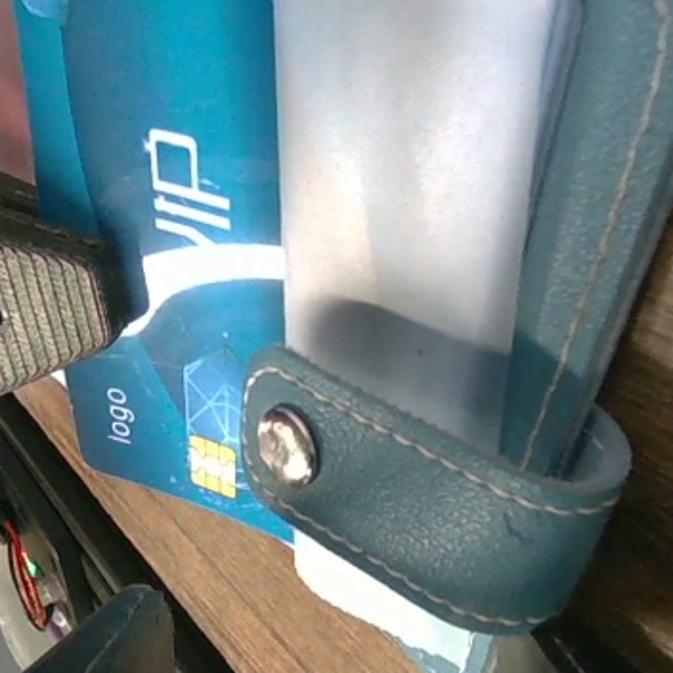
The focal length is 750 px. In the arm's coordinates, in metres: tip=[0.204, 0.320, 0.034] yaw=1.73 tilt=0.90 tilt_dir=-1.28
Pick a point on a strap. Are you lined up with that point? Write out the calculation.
Strap: at (423, 478)
Spot straight below the gripper: (399, 588)
Gap right in the image ≈ 0.010 m
Gap up in the image ≈ 0.031 m
Image right, in the arm's axes = (cos(yaw), sin(yaw)) = (cos(1.73), sin(1.73)) = (-0.159, 0.987)
Image up, in the arm's axes = (-sin(yaw), cos(yaw)) = (-0.987, -0.159)
Move = gap right × image right + gap up × image up = 0.010 × (-0.159, 0.987) + 0.031 × (-0.987, -0.159) = (-0.032, 0.005) m
Goal = tip + move = (0.204, 0.320) + (-0.032, 0.005) = (0.172, 0.325) m
Length of the move = √((-0.032)² + 0.005²) = 0.032 m
Lined up (within 0.02 m)? 0.032 ≥ 0.02, so no
